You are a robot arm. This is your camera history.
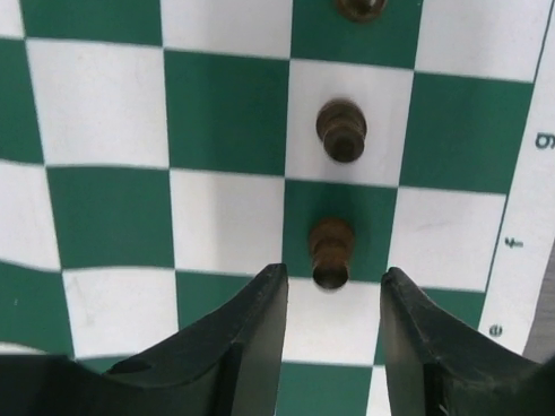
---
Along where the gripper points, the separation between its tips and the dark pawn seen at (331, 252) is 0.005 m.
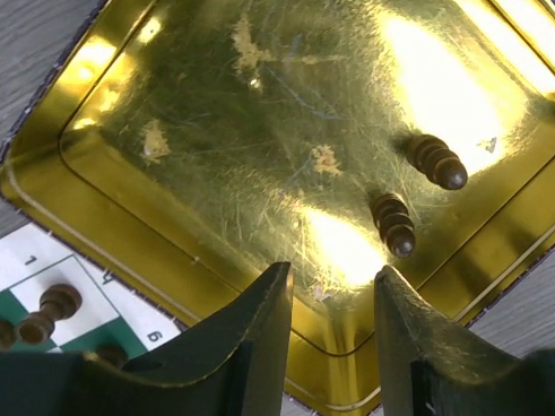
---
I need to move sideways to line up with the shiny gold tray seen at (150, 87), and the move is 0.075 m left.
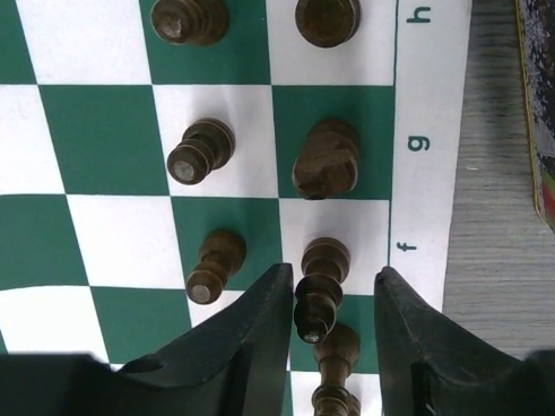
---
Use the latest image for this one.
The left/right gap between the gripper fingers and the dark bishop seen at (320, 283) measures 0.003 m left.
